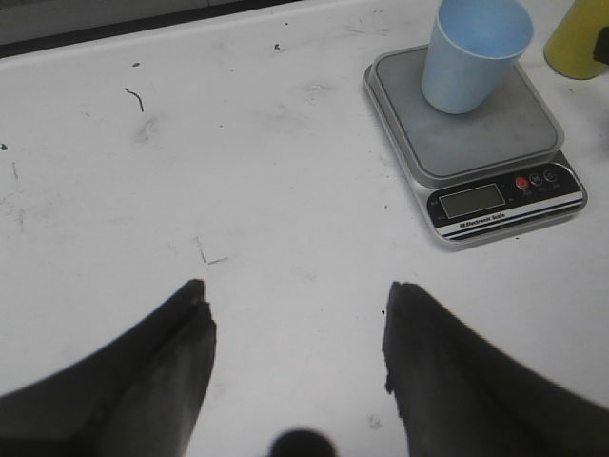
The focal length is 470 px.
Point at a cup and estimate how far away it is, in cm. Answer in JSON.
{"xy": [481, 37], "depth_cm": 40.0}
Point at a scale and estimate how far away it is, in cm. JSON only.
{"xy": [491, 176], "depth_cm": 41.7}
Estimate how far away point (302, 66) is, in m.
0.492
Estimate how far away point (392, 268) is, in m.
0.394
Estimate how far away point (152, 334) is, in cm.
9.0
